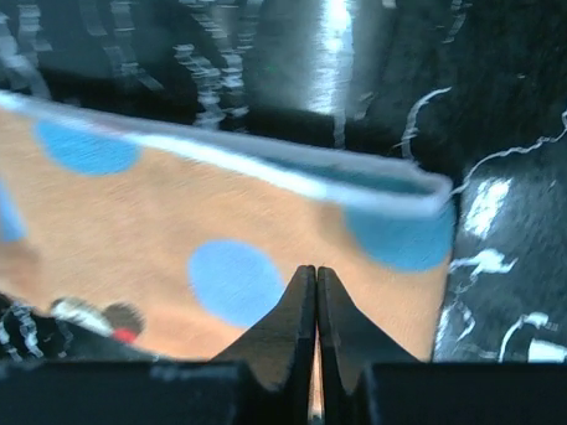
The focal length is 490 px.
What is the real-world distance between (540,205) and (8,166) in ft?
0.71

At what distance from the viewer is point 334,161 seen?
0.16 metres

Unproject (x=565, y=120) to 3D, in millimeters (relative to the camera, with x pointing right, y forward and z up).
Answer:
(81, 133, 26)

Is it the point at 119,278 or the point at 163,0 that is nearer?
the point at 163,0

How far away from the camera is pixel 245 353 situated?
3.22 inches

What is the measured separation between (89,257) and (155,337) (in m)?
0.05

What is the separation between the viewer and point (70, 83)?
0.705ft

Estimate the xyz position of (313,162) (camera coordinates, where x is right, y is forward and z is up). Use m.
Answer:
(0.010, 0.165, 0.017)

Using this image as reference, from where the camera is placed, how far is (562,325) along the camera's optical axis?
16.7 cm

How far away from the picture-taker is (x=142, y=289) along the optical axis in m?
0.23

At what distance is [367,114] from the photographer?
0.16 m

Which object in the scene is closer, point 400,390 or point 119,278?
point 400,390

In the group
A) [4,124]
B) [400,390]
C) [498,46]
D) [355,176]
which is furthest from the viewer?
[4,124]

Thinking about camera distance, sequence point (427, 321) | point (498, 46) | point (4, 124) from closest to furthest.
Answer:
point (498, 46), point (427, 321), point (4, 124)

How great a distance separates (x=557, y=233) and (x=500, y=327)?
0.155ft

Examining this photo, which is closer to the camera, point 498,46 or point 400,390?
point 400,390

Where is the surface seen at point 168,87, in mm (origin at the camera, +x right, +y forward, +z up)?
(-44, 192, 49)

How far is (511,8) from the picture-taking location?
125 mm

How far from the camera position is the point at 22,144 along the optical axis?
0.690 feet

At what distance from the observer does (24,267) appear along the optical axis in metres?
0.26

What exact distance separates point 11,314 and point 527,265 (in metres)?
0.35

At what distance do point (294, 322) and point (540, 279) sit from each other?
0.356ft
